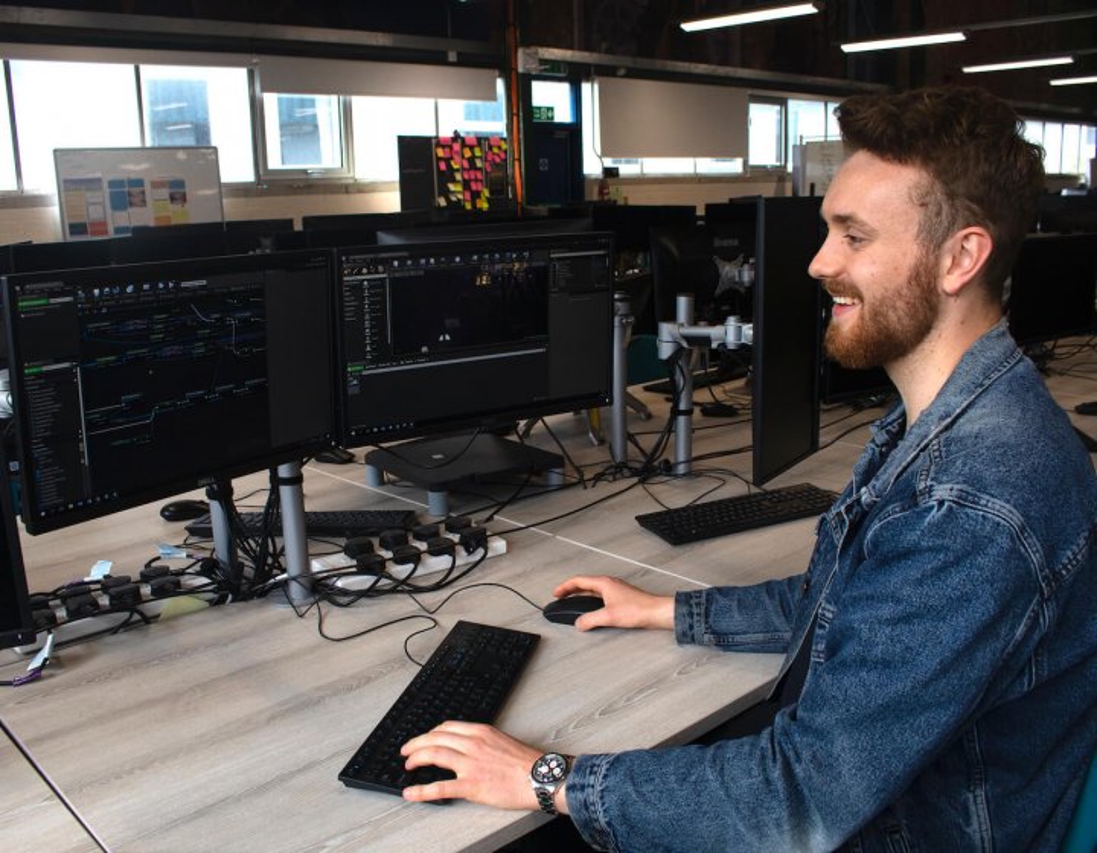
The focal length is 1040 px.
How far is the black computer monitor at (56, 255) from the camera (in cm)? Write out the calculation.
Endpoints: (0, 260), (112, 250)
Actual size ~ 29.8 cm
Size in the image = sqrt((112 - 0)**2 + (260 - 250)**2) = 112 px
Distance = focal length * actual size / size in the image = 1040 * 29.8 / 112 = 276.7 cm
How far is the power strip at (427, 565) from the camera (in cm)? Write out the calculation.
Endpoints: (315, 576), (507, 549)
Actual size ~ 33.5 cm
Size in the image = sqrt((507 - 315)**2 + (576 - 549)**2) = 194 px
Distance = focal length * actual size / size in the image = 1040 * 33.5 / 194 = 179.6 cm
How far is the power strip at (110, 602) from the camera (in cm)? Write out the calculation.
Endpoints: (35, 626), (209, 579)
Actual size ~ 28.2 cm
Size in the image = sqrt((209 - 35)**2 + (626 - 579)**2) = 180 px
Distance = focal length * actual size / size in the image = 1040 * 28.2 / 180 = 162.9 cm
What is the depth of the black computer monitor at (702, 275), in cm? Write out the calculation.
Endpoints: (702, 218), (702, 320)
Actual size ~ 28.0 cm
Size in the image = 320 - 218 = 102 px
Distance = focal length * actual size / size in the image = 1040 * 28.0 / 102 = 285.5 cm
